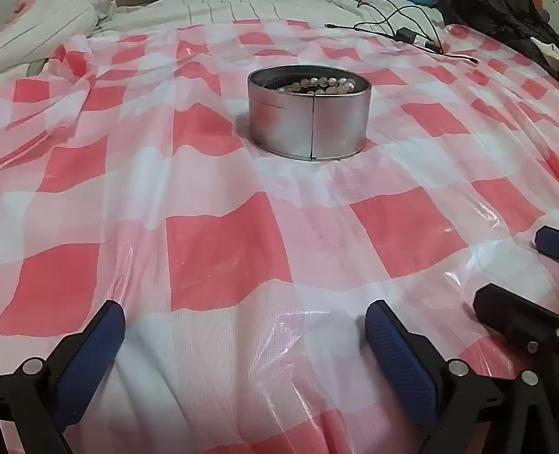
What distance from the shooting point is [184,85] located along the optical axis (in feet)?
0.753

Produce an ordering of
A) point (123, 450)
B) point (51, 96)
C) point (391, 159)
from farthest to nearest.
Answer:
1. point (51, 96)
2. point (391, 159)
3. point (123, 450)

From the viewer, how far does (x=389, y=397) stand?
0.093 m

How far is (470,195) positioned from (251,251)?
166 mm

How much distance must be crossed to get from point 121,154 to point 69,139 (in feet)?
0.249

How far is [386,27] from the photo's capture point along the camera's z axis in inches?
24.98

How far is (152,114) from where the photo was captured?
0.196 m

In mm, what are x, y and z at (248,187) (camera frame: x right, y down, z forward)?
(-17, -22, 167)

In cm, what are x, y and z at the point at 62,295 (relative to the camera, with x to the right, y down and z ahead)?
(-10.3, 3.4, 11.3)

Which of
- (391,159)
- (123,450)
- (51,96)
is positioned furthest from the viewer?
(51,96)

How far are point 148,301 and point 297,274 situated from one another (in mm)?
64

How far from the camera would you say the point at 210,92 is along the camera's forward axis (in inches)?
10.06

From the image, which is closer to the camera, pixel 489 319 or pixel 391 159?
pixel 489 319

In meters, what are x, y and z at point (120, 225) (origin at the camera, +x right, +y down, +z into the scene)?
(-0.082, 0.000, 0.138)

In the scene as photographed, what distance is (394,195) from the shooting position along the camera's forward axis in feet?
0.597

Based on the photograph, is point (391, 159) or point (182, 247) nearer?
point (182, 247)

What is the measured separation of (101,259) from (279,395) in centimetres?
10.2

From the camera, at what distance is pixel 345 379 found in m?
0.099

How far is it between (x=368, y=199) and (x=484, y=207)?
0.306 feet

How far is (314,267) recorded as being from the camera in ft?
0.451

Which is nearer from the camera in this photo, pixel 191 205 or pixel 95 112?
pixel 191 205

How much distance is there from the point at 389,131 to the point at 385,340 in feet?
0.626

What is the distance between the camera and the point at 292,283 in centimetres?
11.9
